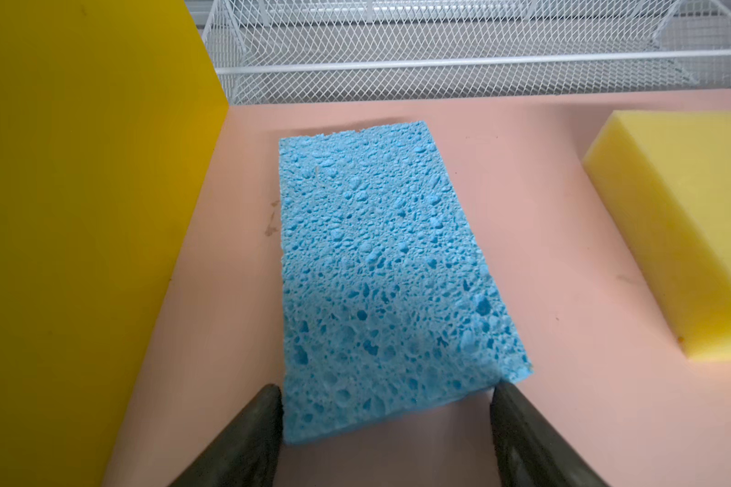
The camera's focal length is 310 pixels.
What left-right shift would put the TCP in line with the pink top board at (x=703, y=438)? Roughly is fine. Reply in plain English.
Looks like 99 mm right.
Calculate the tool-frame translation, excluding approach, that aligns the gripper with the blue sponge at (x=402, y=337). Roughly is fine. Reply in plain English.
The move is 5 mm right and 15 mm up.
30 mm forward along the gripper axis — would that still leave it short of the blue sponge? (Y/N)
N.
